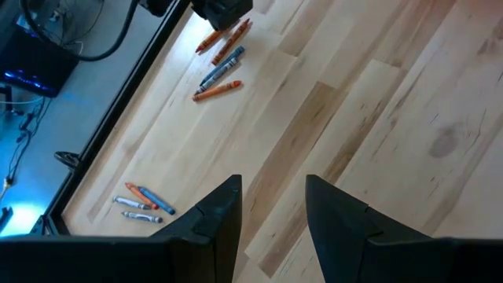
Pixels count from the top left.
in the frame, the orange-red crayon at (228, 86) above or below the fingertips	above
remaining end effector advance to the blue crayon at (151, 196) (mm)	250
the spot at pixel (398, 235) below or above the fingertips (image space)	below
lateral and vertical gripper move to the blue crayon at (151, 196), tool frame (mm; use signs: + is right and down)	(-171, 159)
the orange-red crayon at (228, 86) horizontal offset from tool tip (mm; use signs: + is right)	-49
